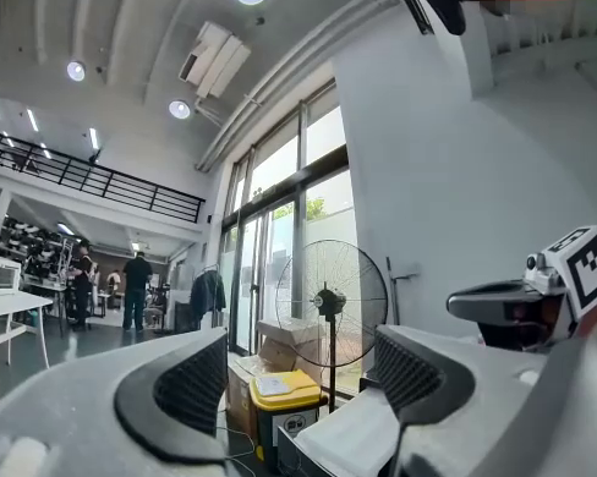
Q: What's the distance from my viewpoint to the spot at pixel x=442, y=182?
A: Its depth is about 99.3 cm.
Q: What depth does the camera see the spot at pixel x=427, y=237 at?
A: 101.9 cm.
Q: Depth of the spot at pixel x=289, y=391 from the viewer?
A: Depth: 85.2 cm.
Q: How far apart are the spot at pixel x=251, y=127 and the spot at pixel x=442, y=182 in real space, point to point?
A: I get 448.2 cm.
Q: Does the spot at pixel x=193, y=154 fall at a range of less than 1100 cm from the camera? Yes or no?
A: Yes.
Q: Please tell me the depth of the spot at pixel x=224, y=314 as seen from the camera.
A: It's roughly 386.3 cm from the lens.
